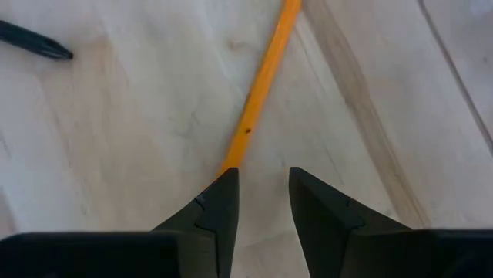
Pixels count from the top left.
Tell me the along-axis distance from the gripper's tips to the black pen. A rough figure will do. 37 millimetres
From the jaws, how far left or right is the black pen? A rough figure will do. Left: 123 millimetres
